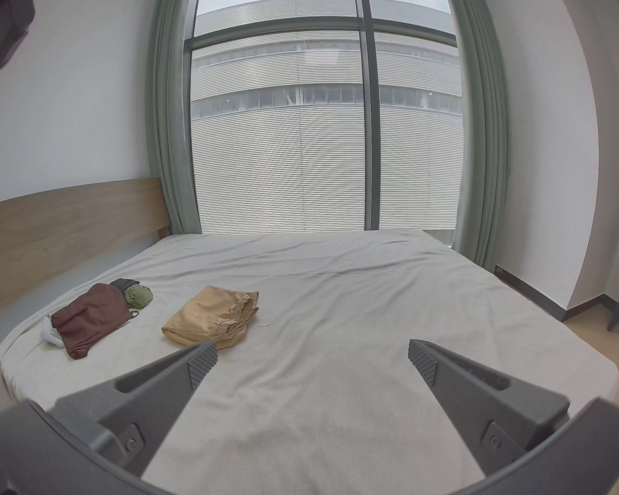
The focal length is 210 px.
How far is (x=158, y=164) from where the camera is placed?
1.294 m

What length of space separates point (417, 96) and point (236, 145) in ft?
4.628

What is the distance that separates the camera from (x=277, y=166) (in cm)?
146.9

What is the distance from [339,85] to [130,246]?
6.102 feet

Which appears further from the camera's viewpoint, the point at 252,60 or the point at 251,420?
the point at 252,60

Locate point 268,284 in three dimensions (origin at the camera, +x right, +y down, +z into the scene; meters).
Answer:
(-0.157, 0.141, 0.781)

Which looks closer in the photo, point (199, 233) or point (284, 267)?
point (284, 267)

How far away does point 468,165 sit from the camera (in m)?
1.225

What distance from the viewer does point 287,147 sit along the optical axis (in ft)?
4.677

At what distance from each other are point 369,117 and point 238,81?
40.87 inches

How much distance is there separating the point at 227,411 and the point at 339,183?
1.492 m

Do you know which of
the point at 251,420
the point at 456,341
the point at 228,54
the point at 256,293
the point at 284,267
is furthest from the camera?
the point at 228,54

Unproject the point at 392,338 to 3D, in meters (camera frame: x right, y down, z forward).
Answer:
(0.209, 0.231, 0.478)

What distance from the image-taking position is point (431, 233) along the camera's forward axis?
150.0 centimetres

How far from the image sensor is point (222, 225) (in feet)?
5.261

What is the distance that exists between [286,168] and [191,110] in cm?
94.5

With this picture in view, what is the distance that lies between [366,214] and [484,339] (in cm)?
124.5

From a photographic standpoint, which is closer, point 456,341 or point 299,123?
point 456,341

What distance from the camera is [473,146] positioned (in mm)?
1159

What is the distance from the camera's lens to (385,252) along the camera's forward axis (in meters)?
1.036

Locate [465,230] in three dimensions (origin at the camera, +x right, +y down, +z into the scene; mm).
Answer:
(1203, -119, 1356)

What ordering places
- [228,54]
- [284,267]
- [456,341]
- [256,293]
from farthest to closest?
[228,54] > [284,267] > [256,293] > [456,341]

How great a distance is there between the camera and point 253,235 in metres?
1.442
